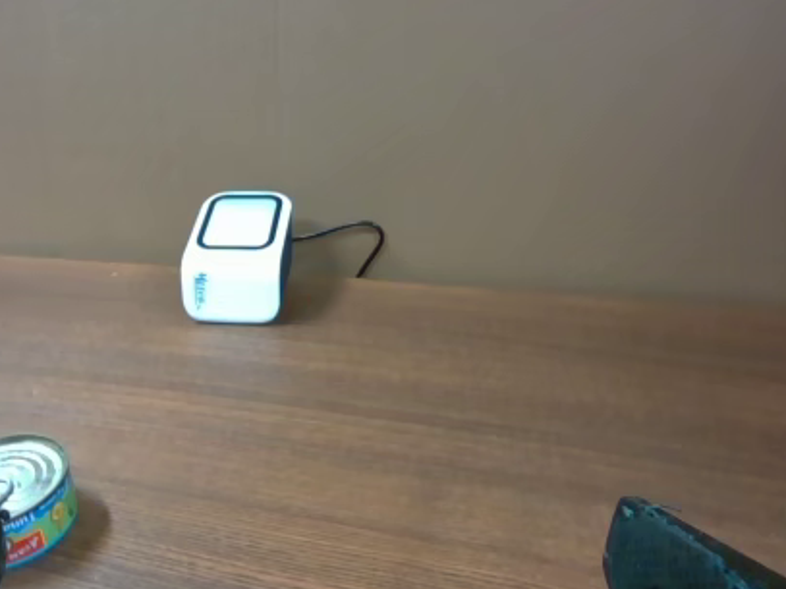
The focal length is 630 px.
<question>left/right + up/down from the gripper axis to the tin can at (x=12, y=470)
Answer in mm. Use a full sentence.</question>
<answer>To center the tin can at (x=12, y=470) on the tool axis, the gripper moves 163mm left and 160mm down.</answer>
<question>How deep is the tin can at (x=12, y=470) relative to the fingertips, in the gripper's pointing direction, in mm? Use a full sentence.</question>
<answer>The forward offset of the tin can at (x=12, y=470) from the gripper's fingertips along the approach axis is 200mm.</answer>
